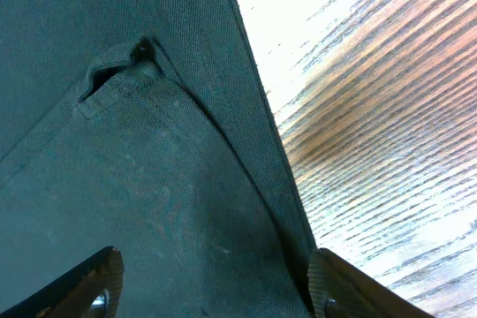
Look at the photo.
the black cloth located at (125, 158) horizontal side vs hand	left
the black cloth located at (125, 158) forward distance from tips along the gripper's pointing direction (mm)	71
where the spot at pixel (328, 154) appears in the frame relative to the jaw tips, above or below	above
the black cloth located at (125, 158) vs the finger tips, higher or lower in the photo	higher
